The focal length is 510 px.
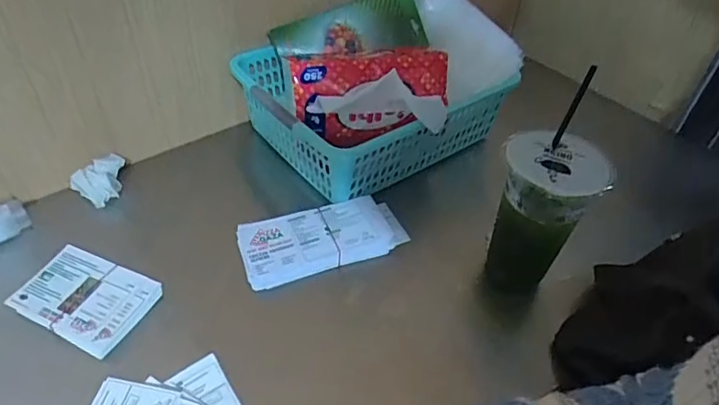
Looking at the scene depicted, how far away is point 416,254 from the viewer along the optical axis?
0.57 meters

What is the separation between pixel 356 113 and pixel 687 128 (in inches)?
25.48

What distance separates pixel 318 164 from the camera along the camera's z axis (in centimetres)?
57.1

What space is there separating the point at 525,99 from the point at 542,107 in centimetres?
5.2

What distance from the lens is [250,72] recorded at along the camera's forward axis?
0.64 meters

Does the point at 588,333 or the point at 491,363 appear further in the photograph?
the point at 491,363

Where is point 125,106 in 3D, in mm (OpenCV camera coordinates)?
(-268, -110, 590)

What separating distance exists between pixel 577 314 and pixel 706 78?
55.9cm

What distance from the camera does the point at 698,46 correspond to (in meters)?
0.80

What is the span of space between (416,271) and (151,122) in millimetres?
362

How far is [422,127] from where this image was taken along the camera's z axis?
0.57m

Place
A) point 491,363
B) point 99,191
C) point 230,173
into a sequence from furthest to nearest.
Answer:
point 230,173, point 99,191, point 491,363

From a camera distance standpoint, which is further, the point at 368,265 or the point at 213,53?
the point at 213,53

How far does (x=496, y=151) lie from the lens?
2.418 feet

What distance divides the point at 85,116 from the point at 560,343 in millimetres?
550

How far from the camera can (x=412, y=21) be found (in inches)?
25.22

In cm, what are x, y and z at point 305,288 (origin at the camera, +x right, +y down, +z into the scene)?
(-5.4, 8.7, 52.0)

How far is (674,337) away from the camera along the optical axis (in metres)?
0.39

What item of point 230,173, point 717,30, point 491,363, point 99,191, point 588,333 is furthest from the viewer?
point 717,30

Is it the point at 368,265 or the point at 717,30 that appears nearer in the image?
the point at 368,265

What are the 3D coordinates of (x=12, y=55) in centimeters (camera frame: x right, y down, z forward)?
(-33.1, -14.1, 49.1)

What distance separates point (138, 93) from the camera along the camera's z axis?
58.9 centimetres

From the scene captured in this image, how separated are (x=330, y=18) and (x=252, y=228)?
0.27 m
